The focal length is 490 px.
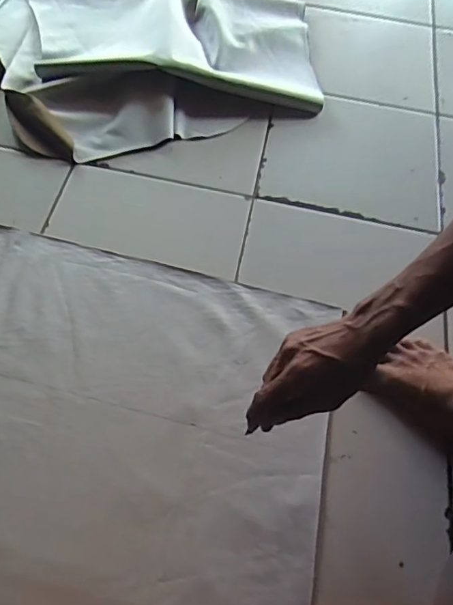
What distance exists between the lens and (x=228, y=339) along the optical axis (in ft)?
2.180

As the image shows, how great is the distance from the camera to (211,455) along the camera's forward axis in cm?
57.1

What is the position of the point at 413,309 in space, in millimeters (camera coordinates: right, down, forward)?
(163, 11, 465)

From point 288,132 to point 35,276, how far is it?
20.13 inches

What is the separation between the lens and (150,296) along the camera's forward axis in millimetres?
683

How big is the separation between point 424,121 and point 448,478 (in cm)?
64.9

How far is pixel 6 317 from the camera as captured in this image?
0.630 m

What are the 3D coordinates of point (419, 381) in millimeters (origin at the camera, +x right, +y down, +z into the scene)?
(227, 100, 614)

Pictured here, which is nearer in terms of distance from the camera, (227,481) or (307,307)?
(227,481)

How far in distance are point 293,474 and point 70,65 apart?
2.553 feet

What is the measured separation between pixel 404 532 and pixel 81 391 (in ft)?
1.354

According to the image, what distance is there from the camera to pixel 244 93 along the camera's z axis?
90.7cm

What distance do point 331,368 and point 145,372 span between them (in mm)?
251

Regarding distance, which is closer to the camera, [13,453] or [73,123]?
[13,453]

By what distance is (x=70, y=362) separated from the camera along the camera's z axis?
0.611 meters

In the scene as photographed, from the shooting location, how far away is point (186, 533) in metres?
0.517

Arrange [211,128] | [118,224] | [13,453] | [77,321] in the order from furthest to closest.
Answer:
[211,128], [118,224], [77,321], [13,453]

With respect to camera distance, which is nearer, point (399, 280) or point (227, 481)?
point (399, 280)

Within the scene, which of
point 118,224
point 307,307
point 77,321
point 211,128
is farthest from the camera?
point 211,128

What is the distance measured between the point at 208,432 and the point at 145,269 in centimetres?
25.7

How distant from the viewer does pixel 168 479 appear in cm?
54.8

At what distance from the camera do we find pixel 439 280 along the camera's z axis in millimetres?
456

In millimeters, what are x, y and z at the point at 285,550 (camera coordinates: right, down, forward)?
(63, 275, 522)
